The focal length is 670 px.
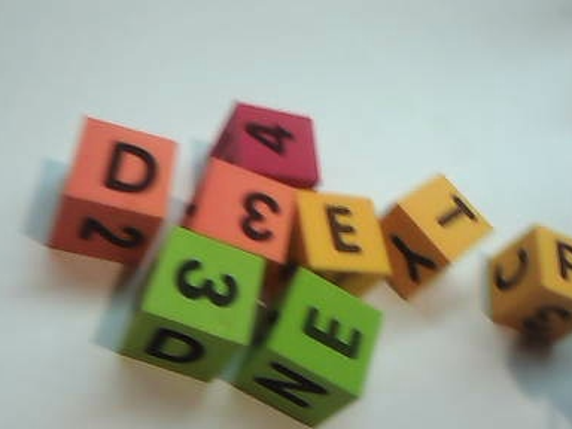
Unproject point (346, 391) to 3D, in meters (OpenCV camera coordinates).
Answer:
(0.028, 0.082, 0.319)

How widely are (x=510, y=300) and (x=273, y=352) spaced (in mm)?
194

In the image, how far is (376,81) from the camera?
0.548 metres

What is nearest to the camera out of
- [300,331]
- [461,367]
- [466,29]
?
[300,331]

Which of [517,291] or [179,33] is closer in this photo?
[517,291]

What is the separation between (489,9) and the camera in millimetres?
693

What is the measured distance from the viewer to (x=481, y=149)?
554 millimetres

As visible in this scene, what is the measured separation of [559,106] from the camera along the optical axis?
2.108 ft

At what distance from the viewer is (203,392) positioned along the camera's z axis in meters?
0.341

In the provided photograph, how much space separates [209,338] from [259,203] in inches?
3.22

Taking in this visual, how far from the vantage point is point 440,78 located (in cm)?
58.7

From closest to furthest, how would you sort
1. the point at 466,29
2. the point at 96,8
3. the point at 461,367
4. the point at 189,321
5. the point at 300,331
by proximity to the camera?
the point at 189,321 → the point at 300,331 → the point at 461,367 → the point at 96,8 → the point at 466,29

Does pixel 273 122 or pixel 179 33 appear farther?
pixel 179 33

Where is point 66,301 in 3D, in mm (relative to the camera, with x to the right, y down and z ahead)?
(-110, 43, 337)

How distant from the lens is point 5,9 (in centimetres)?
42.6

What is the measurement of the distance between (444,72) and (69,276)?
38.8cm

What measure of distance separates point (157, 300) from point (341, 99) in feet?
0.881

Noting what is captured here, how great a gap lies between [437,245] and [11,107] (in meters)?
0.259

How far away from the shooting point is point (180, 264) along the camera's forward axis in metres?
0.316

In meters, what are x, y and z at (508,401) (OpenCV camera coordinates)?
(0.135, 0.113, 0.419)

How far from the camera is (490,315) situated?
452 millimetres

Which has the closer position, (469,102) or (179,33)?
(179,33)

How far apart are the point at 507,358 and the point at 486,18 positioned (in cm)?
38.1
